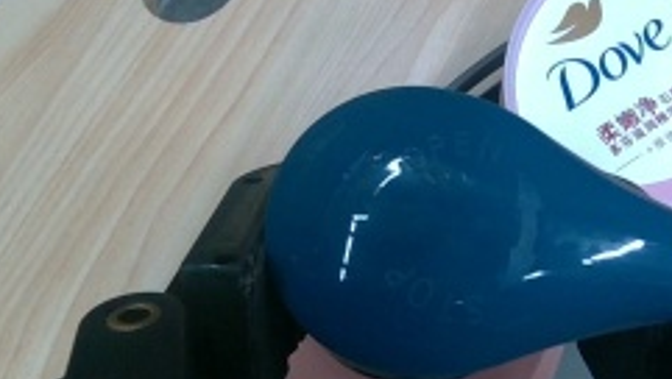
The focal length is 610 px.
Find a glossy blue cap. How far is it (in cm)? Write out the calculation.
Position in the image: (467, 254)
Edge pixels: (271, 272), (620, 184)
Apparent span = sqrt((620 - 271)**2 + (272 - 184)**2) = 360 px
Physical span ~ 4.8 cm
Distance = focal length * physical span / apparent span = 610 * 4.8 / 360 = 8.1 cm
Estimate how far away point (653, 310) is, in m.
0.075
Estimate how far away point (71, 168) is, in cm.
25.9
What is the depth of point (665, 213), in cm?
7.8
